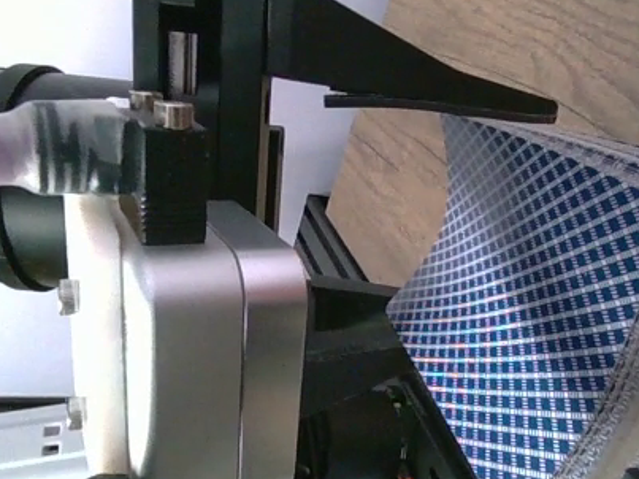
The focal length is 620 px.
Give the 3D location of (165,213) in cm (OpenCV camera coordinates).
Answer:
(-2.0, -0.3, 8.4)

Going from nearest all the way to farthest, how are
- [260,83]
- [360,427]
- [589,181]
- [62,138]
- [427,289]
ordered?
1. [62,138]
2. [589,181]
3. [260,83]
4. [427,289]
5. [360,427]

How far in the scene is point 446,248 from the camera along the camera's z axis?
155mm

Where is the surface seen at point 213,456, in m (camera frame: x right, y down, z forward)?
(-0.015, 0.031, 0.089)

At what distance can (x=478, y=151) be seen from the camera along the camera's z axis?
0.475ft

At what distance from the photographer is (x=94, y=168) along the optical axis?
84 millimetres

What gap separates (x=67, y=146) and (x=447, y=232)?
0.100 metres

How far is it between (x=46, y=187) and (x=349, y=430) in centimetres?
31.9

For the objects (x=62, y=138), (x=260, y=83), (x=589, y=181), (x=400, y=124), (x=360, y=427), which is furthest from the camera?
(x=400, y=124)

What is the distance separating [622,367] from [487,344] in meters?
0.035

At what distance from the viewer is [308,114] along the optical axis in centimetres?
60.7

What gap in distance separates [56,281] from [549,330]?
4.79 inches

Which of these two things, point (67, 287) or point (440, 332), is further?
point (440, 332)

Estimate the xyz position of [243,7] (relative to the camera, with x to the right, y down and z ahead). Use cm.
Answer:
(-1.5, -4.7, 13.0)

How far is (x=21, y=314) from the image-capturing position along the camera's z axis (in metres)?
0.608

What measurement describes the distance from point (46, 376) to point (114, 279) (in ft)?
2.074

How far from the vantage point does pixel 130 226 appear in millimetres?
87

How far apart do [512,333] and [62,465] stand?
0.285 m

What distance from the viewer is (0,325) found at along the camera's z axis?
1.996ft

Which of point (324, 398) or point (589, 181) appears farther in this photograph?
point (324, 398)

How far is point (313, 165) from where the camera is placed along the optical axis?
0.637 m

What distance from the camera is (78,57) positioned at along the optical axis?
533 millimetres
